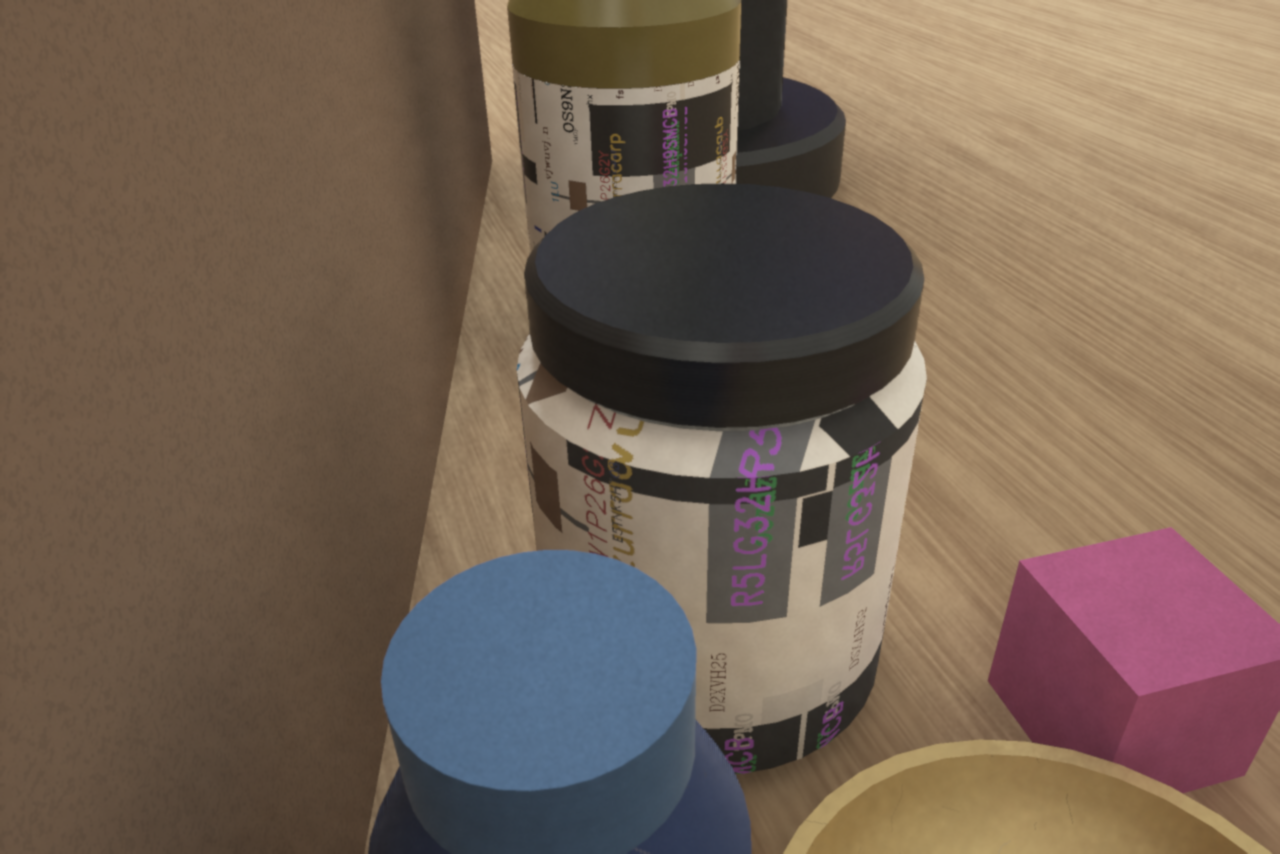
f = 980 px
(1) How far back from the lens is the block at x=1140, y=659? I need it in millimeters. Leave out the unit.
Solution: 167
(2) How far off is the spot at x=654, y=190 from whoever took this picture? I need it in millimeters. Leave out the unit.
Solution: 184
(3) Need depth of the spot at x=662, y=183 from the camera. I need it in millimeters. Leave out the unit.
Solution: 272
